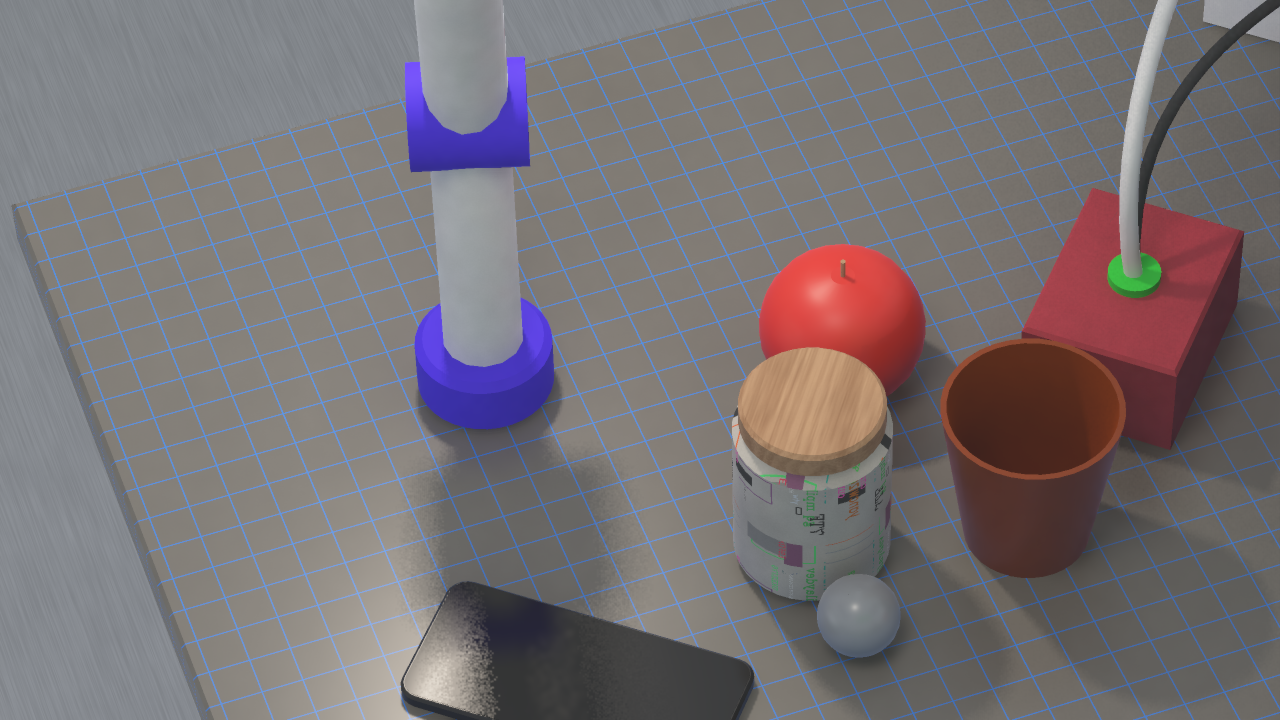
Measured from the camera, the ball seen at (x=858, y=615) is 2.4 metres away.
The spot at pixel (x=855, y=640) lies at roughly 2.4 metres from the camera.
Measured from the camera, the phone seen at (x=562, y=666) is 2.4 metres away.
